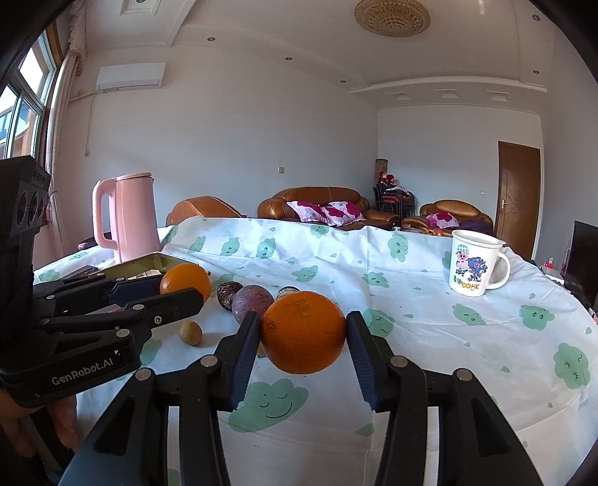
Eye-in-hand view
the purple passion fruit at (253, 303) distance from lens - 226 mm
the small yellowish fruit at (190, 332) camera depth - 207 mm
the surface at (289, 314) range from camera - 111 mm
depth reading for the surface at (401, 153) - 4039 mm
